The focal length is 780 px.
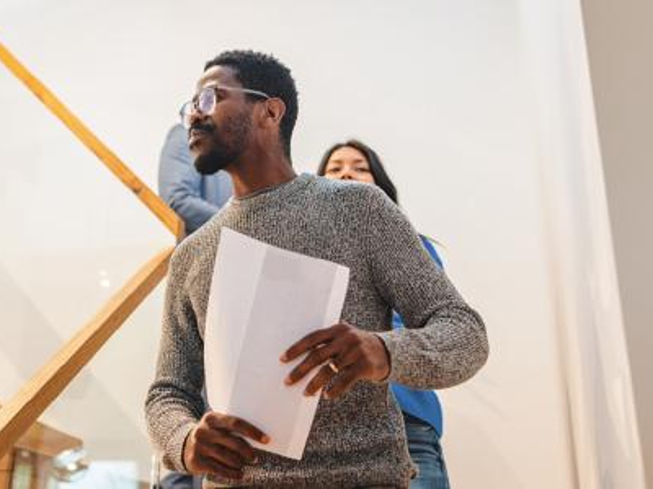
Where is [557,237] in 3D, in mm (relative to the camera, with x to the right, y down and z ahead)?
(691, -22, 2430)

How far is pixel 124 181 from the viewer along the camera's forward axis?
2.68m

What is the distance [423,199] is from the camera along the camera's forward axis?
3.38 m

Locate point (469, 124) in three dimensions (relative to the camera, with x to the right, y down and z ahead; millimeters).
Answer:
(614, -520, 3458)

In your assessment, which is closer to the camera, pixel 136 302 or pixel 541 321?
pixel 136 302

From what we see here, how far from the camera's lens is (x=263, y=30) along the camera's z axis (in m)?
3.88

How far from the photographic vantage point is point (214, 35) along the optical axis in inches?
155

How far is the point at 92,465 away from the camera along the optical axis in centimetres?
203

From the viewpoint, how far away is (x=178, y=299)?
121cm

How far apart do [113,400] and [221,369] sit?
1346mm

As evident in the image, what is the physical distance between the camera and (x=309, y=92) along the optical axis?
12.2ft

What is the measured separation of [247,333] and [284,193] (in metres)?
0.37

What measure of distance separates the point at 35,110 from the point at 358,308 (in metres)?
2.02

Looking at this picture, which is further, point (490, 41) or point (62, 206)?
point (490, 41)

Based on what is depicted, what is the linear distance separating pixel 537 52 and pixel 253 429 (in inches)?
75.0

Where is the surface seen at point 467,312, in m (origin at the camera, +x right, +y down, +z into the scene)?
(0.19, 0.09, 1.07)

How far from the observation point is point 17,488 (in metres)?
1.63

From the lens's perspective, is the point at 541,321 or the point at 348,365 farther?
the point at 541,321

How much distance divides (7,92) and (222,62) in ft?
5.72

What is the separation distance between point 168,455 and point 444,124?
2.68m

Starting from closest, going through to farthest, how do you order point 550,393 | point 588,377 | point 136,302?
point 588,377 < point 136,302 < point 550,393

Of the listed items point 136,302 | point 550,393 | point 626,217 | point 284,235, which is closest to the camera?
point 626,217

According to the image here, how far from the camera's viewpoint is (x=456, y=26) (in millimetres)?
3654
